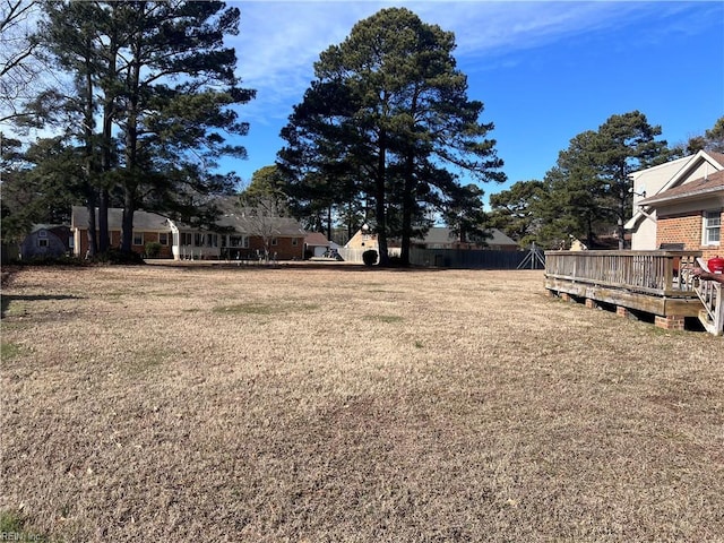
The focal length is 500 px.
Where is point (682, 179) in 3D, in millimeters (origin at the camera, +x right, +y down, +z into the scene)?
(10004, -2876, 15484)

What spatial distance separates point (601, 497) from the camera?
2766 mm

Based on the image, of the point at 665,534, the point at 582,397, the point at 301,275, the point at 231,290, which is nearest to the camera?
the point at 665,534

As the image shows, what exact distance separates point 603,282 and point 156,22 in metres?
24.6

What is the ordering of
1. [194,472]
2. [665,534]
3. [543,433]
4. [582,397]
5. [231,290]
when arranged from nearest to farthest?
1. [665,534]
2. [194,472]
3. [543,433]
4. [582,397]
5. [231,290]

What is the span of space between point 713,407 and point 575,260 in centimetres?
790

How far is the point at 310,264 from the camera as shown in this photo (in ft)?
122

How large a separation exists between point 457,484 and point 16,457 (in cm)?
273

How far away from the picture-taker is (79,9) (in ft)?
74.5

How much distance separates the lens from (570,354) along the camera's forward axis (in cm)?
620

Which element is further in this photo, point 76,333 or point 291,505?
point 76,333

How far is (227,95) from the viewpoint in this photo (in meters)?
24.8

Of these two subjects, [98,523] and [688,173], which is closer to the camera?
[98,523]

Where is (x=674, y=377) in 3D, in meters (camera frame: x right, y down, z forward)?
(3.27, 1.11, 5.19)

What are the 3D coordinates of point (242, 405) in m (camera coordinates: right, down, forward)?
(-0.99, 1.11, 4.11)

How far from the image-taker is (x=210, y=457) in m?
3.16

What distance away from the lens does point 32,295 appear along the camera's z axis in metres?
11.1

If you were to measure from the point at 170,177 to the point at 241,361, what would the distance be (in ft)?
74.9

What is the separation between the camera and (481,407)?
4156mm

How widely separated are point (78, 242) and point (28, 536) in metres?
44.3

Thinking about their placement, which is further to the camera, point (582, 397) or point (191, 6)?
point (191, 6)

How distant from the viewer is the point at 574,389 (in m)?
4.70

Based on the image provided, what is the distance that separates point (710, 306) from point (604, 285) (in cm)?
261
